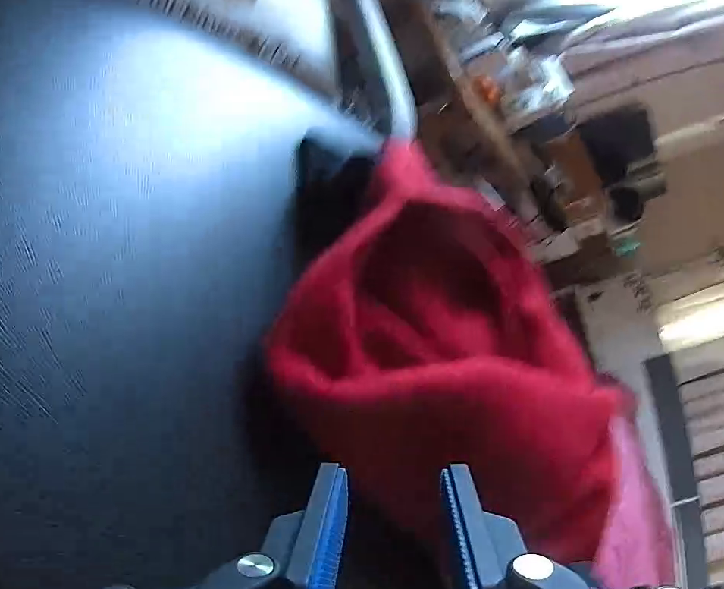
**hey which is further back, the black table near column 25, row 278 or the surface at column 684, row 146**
The surface at column 684, row 146

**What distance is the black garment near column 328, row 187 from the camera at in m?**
About 0.3 meters

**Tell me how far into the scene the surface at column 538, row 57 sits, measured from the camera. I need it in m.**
About 1.3 meters

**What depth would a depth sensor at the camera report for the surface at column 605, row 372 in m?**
About 2.7 meters

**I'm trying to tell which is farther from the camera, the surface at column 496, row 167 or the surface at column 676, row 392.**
The surface at column 676, row 392

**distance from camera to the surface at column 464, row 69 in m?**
About 1.1 meters

